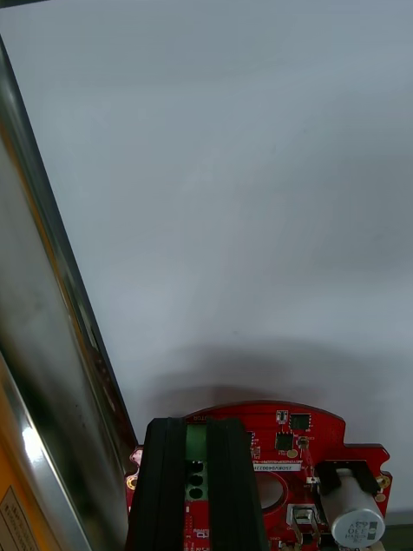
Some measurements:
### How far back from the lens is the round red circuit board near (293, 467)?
118 mm

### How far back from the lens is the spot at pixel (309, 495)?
119 mm

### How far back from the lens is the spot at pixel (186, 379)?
123 mm

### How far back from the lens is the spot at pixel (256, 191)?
99 mm

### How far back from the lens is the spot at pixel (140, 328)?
116 mm

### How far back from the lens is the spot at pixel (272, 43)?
86 mm

